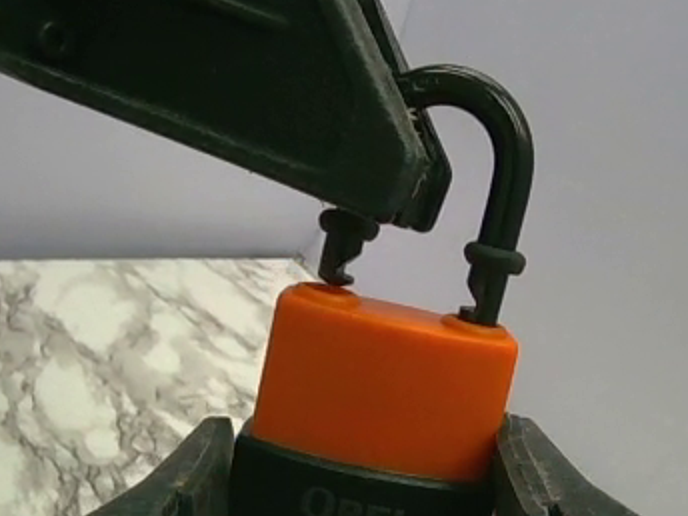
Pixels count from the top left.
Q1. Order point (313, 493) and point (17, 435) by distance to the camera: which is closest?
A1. point (313, 493)

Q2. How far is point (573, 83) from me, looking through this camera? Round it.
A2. 72 centimeters

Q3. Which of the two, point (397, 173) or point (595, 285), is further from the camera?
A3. point (595, 285)

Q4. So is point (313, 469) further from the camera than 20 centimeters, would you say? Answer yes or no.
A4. no

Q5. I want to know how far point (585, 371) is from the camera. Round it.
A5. 71 centimeters

